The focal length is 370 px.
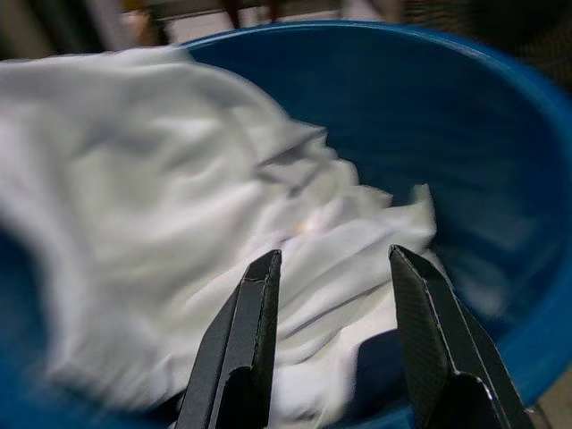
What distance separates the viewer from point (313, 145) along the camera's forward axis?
0.33m

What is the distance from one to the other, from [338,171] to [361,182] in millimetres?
27

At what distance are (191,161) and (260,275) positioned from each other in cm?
18.2

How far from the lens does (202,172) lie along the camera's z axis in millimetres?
259

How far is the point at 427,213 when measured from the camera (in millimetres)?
291

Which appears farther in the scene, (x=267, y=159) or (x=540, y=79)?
(x=267, y=159)

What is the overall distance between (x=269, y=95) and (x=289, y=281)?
6.93 inches

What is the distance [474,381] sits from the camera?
6.6cm

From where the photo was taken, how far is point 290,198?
29.6 centimetres

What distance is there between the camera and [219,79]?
0.887 feet

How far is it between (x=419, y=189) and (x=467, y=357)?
249 millimetres

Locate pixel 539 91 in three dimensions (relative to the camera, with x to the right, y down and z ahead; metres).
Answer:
(0.127, -0.061, 0.186)

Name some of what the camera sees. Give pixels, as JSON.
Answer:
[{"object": "white clothes", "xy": [180, 205]}, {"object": "bucket", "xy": [430, 116]}]

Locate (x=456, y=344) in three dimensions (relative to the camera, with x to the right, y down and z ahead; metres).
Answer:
(0.033, 0.026, 0.072)

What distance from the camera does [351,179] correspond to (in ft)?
1.10

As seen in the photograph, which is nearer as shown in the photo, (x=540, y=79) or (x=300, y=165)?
(x=540, y=79)

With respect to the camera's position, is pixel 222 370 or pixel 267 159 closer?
pixel 222 370

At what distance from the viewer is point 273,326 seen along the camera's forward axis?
84 millimetres
